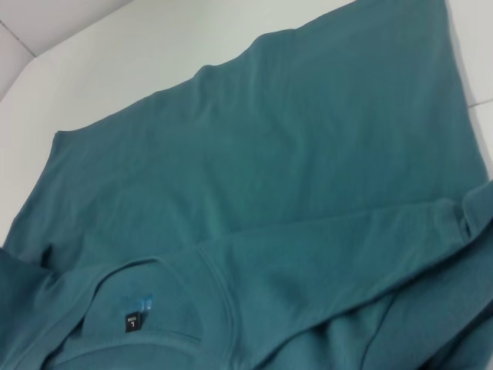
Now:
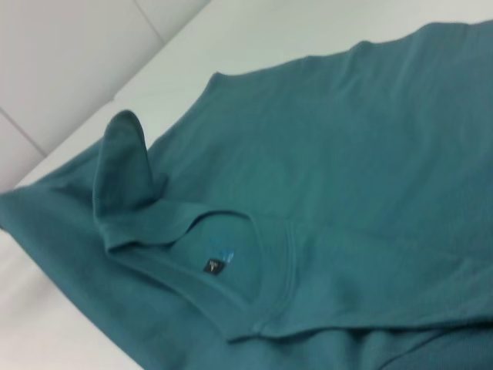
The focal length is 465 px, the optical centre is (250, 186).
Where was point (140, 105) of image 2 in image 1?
out of view
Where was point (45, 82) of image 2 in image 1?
out of view
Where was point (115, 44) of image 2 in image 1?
out of view
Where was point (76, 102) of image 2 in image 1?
out of view
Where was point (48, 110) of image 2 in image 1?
out of view
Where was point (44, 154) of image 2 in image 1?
out of view
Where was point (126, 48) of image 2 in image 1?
out of view
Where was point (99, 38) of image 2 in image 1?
out of view
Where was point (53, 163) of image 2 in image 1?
out of view
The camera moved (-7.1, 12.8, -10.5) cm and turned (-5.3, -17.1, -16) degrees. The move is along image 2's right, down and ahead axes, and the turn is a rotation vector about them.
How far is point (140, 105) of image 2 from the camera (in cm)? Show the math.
In image 1: out of view, so can't triangulate
Estimated depth ≈ 86.5 cm
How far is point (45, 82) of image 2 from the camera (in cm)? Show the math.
In image 1: out of view, so can't triangulate
Estimated depth ≈ 95.4 cm
